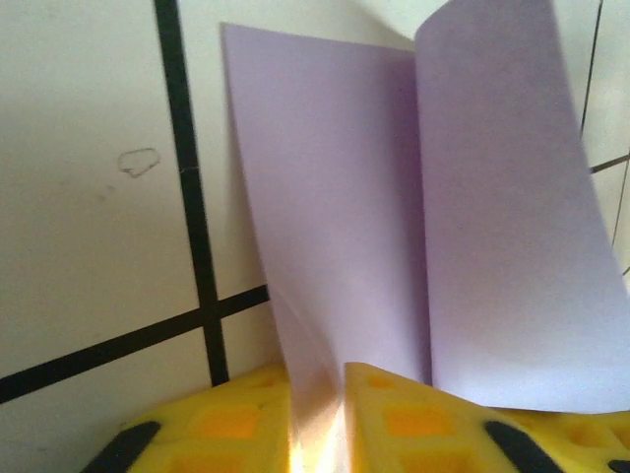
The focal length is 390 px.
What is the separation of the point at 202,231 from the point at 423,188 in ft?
0.205

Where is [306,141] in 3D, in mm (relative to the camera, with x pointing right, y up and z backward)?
(-1, 21, -82)

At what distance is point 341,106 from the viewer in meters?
0.086

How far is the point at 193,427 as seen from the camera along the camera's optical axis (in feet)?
0.212

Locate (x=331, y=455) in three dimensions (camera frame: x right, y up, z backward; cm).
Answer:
(0.5, -5.9, -10.6)

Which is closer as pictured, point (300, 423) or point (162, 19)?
point (162, 19)

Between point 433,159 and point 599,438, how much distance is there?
98 millimetres

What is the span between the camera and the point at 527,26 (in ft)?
0.244

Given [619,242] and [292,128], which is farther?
[619,242]

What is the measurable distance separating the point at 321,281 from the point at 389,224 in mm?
26

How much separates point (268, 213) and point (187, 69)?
0.030 m

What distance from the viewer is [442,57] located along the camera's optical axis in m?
0.086

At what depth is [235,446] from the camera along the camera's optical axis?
5.9 centimetres

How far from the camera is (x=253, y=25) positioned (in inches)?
2.75

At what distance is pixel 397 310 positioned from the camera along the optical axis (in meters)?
0.112

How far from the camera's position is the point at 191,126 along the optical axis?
0.218ft

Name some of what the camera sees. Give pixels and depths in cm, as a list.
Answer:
- paper [335,197]: 9.0 cm

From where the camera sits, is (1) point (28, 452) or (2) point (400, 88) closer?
(1) point (28, 452)
